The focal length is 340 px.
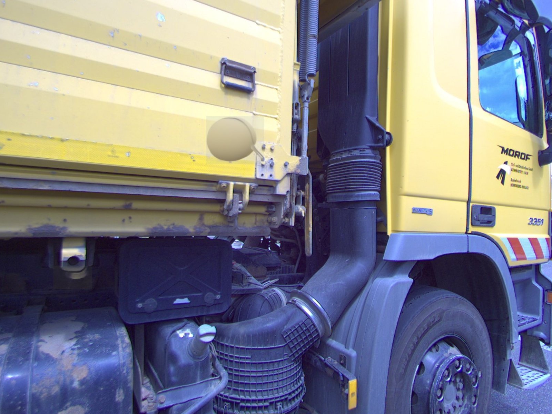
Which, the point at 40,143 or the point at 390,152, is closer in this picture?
the point at 40,143

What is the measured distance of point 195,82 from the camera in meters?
1.10

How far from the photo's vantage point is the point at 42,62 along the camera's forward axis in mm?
1101

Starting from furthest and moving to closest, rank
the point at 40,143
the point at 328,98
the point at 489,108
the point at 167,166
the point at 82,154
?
the point at 489,108
the point at 328,98
the point at 167,166
the point at 82,154
the point at 40,143

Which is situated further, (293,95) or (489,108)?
(489,108)

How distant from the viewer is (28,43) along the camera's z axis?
1.09m

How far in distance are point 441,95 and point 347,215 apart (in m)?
0.68

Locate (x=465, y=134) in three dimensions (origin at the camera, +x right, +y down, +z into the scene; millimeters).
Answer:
(1036, -379, 1875)

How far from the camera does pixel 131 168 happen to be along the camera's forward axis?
1280 millimetres

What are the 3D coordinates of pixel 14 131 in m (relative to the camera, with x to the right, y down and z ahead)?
(-0.82, -0.23, 1.05)

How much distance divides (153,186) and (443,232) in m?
1.41

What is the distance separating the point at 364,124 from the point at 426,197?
0.45 m

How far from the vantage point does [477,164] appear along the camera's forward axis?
76.0 inches

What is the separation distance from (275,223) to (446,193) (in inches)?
55.1

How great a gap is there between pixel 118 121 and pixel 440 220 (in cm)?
142

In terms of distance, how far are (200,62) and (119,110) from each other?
1.29ft

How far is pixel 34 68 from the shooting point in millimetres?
1095

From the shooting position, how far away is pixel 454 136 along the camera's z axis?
184 cm

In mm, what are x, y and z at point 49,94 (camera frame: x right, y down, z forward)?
(-748, -357, 1110)

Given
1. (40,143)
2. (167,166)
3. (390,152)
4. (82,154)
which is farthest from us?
(390,152)

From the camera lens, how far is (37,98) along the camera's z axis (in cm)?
109

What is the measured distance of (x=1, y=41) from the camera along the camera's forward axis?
103cm

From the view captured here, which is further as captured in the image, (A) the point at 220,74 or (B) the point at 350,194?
(B) the point at 350,194
